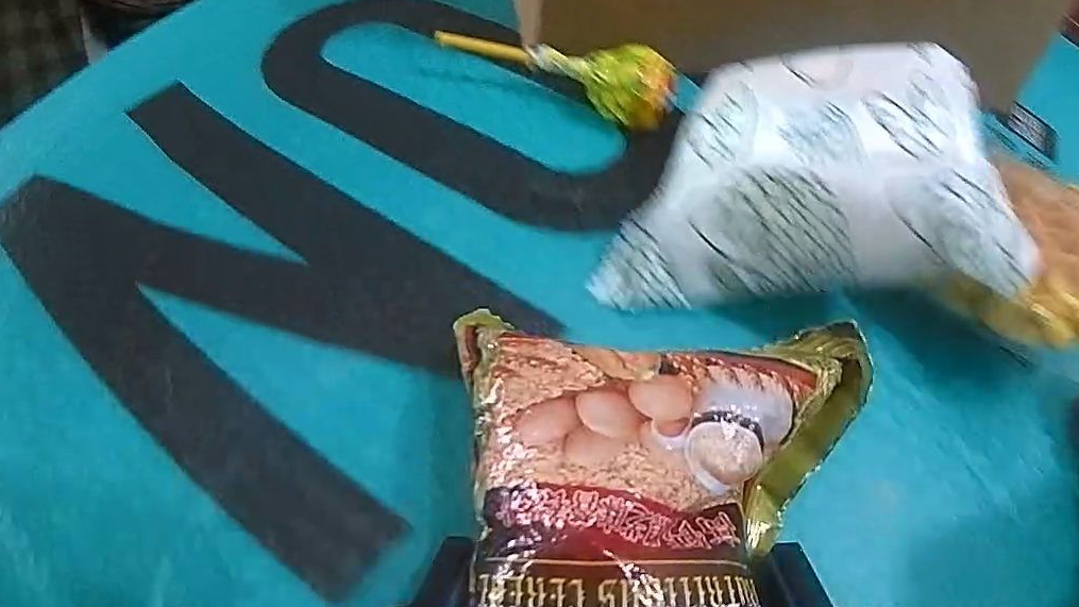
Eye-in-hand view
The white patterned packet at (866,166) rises 58 mm from the table.
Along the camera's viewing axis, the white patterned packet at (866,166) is 134 mm out.
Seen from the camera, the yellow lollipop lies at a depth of 182 mm.
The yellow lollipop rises 23 mm from the table.
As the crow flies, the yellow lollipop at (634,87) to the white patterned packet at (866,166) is 80 mm.
